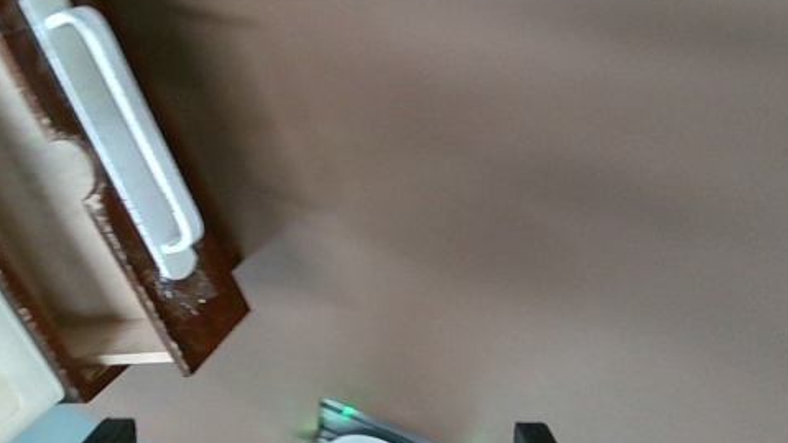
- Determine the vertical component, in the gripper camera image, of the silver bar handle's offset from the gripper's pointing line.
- up 4.3 centimeters
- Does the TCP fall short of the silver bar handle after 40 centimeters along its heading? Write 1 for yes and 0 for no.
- 0
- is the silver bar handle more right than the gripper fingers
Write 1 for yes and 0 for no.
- 0
